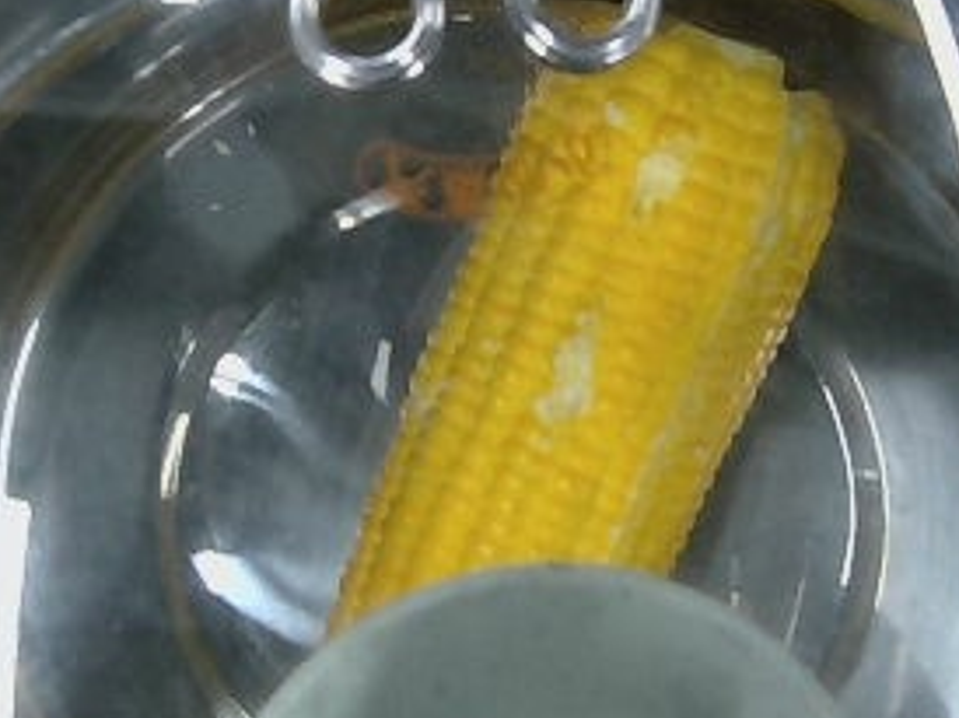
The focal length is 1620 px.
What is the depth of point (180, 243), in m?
0.26
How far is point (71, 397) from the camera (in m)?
0.27
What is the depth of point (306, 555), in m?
0.30
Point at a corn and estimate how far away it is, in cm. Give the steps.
Position in the image: (663, 201)
Edges: (448, 301), (740, 420)
Apparent size = √((740 − 448)² + (420 − 301)²) = 315 px
Real size ≈ 4.8 cm
Distance = focal length × real size ÷ apparent size = 1620 × 4.8 ÷ 315 = 24.7 cm
